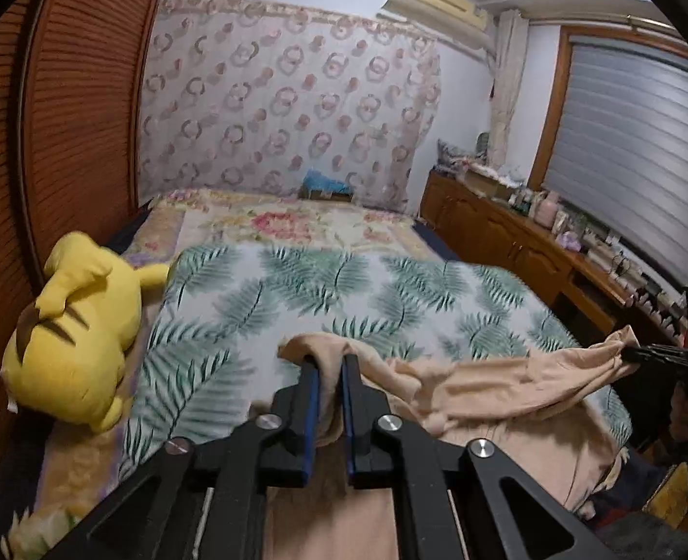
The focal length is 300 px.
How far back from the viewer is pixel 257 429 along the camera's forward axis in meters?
0.070

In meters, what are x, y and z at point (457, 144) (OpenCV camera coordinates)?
(0.972, -1.161, 2.263)

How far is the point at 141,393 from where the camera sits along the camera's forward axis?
7.94 inches

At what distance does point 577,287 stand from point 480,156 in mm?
1446

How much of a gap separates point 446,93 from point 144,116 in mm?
2273

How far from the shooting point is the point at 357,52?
1673 millimetres

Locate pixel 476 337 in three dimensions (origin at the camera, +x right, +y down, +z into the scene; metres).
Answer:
(0.182, 0.077, 0.379)

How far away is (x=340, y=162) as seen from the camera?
82.26 inches

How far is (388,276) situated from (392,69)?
204.8 cm

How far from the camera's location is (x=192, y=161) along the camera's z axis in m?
1.792

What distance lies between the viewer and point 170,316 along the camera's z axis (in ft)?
0.941

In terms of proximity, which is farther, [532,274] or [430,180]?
[430,180]

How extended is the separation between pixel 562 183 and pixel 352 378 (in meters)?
2.241

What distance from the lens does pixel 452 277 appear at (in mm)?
511

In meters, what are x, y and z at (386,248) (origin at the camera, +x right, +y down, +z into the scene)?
(0.178, -0.132, 1.257)

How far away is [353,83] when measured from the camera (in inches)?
70.97

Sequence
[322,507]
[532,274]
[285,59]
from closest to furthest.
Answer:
[322,507] → [532,274] → [285,59]

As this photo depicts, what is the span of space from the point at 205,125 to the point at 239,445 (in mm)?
2163

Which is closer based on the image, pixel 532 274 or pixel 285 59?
pixel 532 274

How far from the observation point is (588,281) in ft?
3.792

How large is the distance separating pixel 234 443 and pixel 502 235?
186.9cm

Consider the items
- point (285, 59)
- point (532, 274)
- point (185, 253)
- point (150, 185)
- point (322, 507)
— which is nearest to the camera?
point (322, 507)
